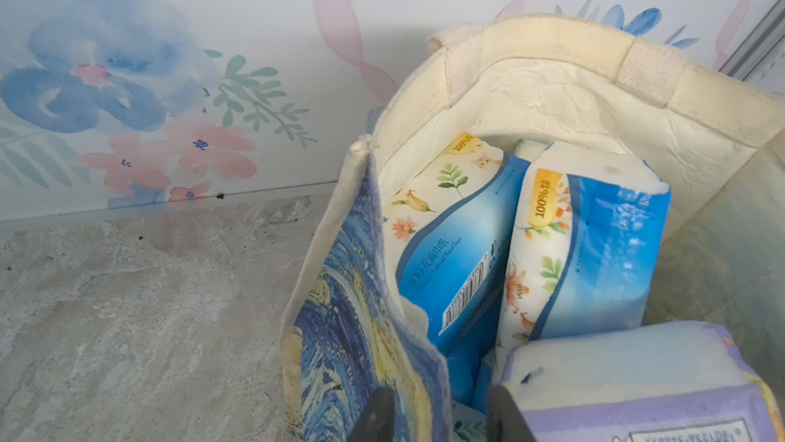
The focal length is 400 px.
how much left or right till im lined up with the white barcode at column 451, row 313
Should be 0.5 centimetres right.
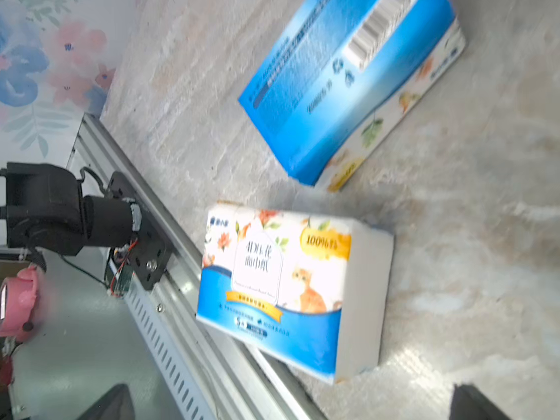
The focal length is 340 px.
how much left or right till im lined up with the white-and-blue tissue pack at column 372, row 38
Should be 4.4 centimetres right.
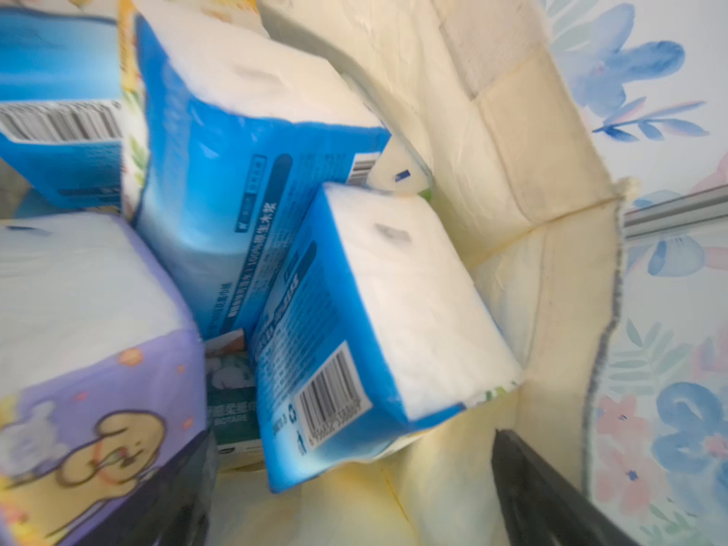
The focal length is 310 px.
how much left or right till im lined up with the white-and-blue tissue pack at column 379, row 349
Should be 0.5 centimetres right.
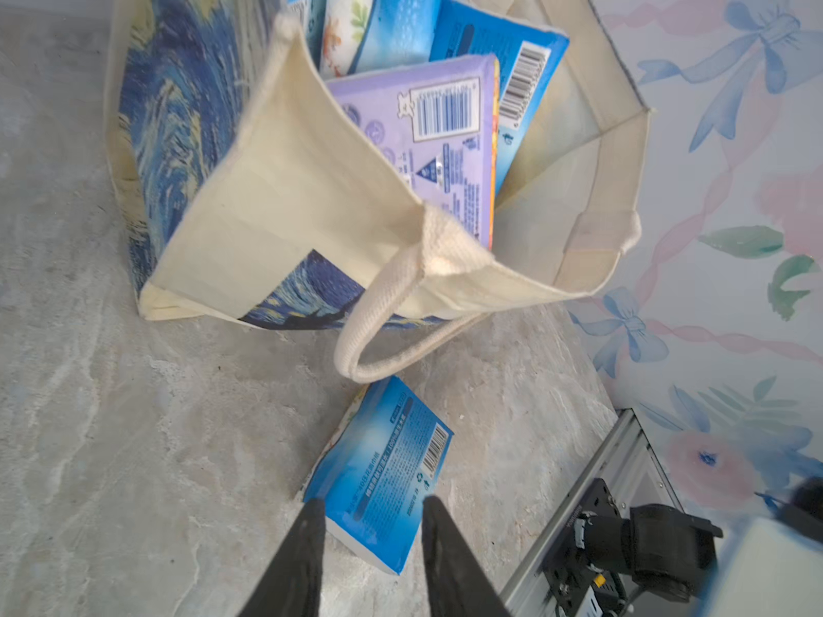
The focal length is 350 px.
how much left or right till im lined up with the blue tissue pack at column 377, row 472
Should be 0.2 centimetres right.
